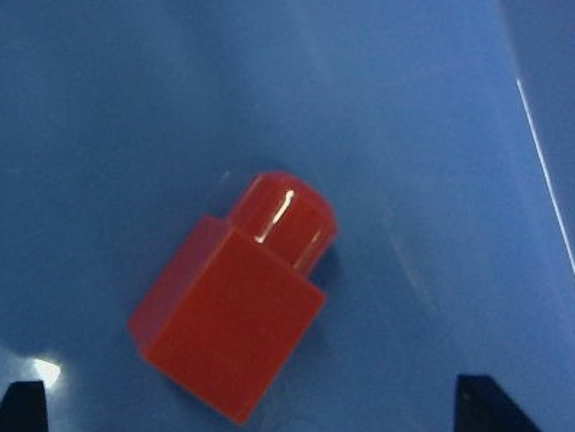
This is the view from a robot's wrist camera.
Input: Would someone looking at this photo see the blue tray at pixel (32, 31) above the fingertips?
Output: Yes.
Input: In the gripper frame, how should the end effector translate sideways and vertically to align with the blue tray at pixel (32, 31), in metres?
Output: Left 0.056 meters, up 0.088 meters.
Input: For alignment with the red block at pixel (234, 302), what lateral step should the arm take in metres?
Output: Left 0.003 meters.
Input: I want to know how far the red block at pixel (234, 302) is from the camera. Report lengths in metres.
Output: 0.161 meters.
